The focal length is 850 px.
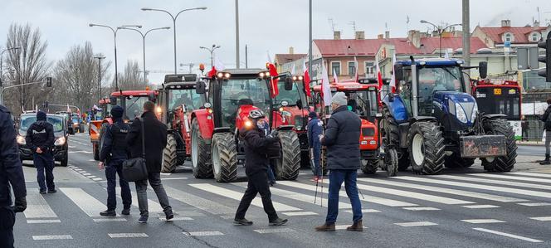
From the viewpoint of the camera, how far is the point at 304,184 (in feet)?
62.9

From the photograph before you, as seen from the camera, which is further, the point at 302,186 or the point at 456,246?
the point at 302,186

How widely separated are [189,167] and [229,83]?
739cm

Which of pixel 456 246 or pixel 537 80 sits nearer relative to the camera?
pixel 456 246

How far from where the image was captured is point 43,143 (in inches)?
705

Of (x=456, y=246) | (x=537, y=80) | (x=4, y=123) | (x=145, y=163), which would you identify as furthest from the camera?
(x=537, y=80)

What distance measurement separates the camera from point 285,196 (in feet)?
53.3

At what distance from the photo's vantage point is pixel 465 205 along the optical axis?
551 inches

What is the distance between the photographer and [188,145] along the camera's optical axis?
23.8 metres

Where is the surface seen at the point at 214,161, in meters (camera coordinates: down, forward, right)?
(0.89, 20.38, -1.46)

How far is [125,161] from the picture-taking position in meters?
12.6

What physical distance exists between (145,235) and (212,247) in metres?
1.52

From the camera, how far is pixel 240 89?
2144 cm

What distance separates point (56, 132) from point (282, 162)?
12.9 meters

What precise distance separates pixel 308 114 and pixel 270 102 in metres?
2.06

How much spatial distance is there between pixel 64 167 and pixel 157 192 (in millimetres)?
17348

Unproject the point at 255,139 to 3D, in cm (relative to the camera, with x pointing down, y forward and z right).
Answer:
(22, 1200, -29)

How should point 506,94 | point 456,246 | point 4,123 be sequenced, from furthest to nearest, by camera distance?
point 506,94 → point 456,246 → point 4,123

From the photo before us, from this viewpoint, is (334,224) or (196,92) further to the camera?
(196,92)

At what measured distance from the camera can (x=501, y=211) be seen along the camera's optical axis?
1308cm

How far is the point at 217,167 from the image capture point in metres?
20.0

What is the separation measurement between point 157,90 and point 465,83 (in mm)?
11024

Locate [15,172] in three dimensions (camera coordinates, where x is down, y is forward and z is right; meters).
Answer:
(0.39, 6.86, -2.09)
